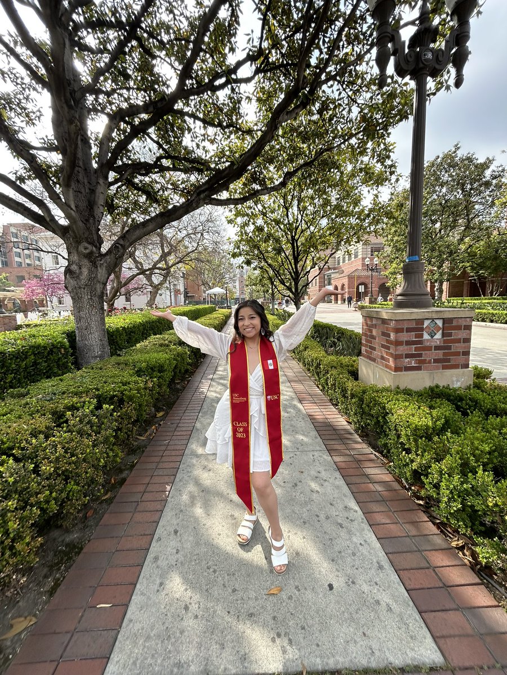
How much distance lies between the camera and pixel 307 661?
134cm

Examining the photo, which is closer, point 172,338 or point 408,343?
point 408,343

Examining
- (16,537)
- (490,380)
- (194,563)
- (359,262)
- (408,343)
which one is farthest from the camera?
(359,262)

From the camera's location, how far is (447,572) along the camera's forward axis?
1.73 m

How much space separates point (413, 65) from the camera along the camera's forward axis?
9.70 feet

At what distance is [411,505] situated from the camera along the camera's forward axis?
2.31 m

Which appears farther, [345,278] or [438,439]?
[345,278]

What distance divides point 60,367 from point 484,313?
19597mm

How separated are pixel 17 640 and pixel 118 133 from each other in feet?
23.7

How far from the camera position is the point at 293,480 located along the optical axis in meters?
2.72

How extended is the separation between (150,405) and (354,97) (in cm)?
634

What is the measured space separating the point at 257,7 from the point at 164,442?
6.03 m

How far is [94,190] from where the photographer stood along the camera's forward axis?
15.3 ft

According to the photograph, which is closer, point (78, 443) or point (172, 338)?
point (78, 443)

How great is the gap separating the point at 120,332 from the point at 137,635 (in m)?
6.05

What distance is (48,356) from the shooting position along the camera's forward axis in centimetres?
468

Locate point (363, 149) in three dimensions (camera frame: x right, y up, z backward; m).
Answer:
(2.28, 3.90, -5.64)

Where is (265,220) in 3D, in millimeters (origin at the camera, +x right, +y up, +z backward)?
(373, 3599, -8375)

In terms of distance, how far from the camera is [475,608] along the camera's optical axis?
1.52m

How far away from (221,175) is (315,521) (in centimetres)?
518

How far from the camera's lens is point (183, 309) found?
14.2m

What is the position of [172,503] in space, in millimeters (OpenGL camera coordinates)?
(-725, -1482, -2422)

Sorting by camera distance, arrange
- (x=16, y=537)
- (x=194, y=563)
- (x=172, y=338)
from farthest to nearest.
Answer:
(x=172, y=338)
(x=194, y=563)
(x=16, y=537)
